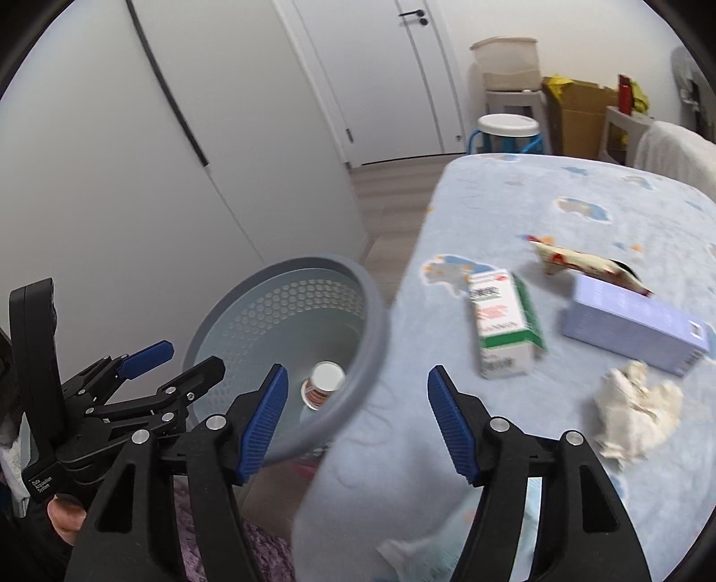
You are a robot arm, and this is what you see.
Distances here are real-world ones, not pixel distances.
The Euclidean distance from point (x=204, y=289) to point (x=336, y=303) measures 12.5 inches.
From the camera's viewpoint, the farther of point (x=544, y=440) and point (x=159, y=128) is point (x=159, y=128).
Point (x=530, y=447) appears at a camera distance of 2.6 inches.
